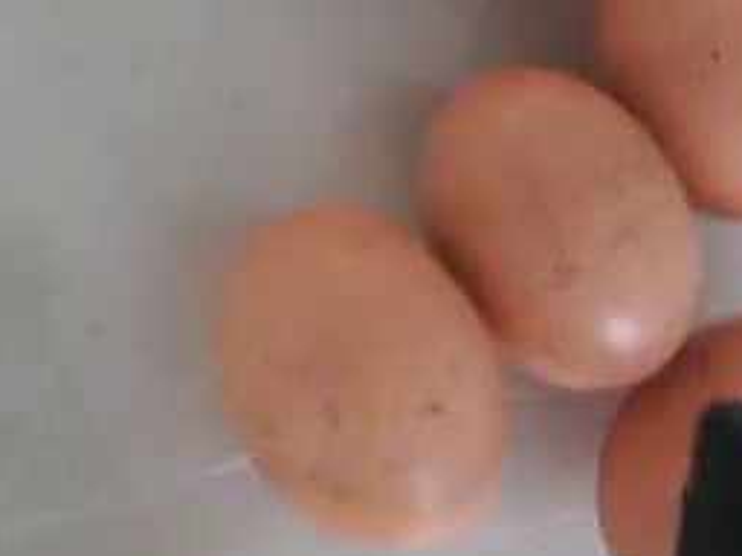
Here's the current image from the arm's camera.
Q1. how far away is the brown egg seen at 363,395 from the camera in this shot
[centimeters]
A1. 20.9 centimeters

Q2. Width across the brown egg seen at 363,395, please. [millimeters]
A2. 40 millimeters

